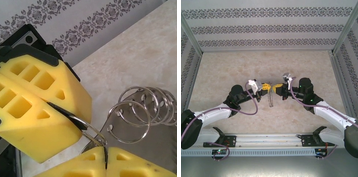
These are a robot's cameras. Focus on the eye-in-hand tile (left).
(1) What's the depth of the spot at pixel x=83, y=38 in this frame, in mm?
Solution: Roughly 743 millimeters from the viewpoint.
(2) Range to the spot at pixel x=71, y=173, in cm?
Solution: Roughly 7.3 centimeters.
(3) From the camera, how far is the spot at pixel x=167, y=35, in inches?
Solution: I'd say 22.1 inches.
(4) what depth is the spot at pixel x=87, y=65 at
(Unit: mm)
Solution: Roughly 670 millimeters.
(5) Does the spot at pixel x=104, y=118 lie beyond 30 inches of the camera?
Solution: No
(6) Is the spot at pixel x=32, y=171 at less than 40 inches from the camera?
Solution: Yes
